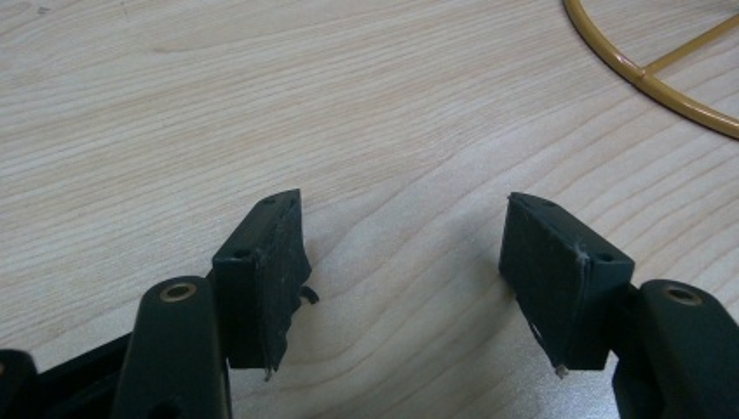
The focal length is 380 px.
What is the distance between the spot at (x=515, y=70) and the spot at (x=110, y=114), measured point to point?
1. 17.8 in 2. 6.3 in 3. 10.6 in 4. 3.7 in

2.

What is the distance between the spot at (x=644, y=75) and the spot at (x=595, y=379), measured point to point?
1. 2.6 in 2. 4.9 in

2.

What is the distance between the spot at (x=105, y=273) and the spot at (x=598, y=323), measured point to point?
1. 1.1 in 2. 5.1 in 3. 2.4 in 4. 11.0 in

2.

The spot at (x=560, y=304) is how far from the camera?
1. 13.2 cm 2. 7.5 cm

2.

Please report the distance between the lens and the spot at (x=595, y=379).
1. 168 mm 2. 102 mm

2.

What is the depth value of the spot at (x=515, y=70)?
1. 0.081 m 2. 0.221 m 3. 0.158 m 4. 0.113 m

3.

